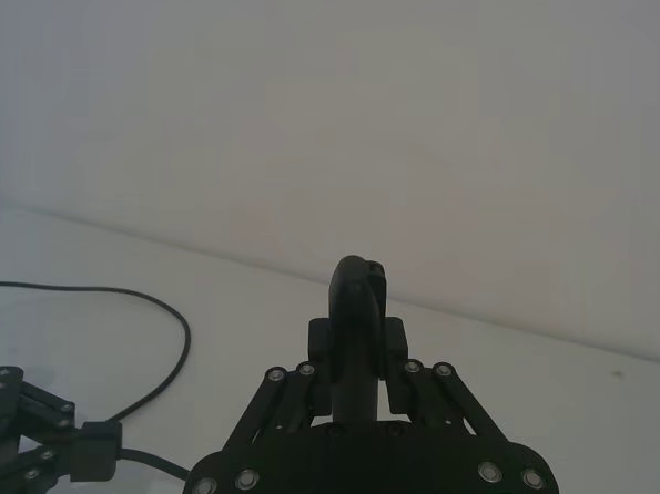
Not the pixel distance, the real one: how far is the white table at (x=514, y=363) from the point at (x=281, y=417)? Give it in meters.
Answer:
The distance is about 0.36 m.
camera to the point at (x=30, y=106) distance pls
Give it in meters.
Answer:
Roughly 0.61 m from the viewpoint.
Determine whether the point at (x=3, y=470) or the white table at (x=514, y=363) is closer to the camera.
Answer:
The point at (x=3, y=470), by the look of it.
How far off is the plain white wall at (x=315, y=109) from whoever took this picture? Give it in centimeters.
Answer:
46 cm.
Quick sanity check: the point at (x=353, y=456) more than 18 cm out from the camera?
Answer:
No.
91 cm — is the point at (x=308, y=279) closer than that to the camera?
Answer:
Yes.
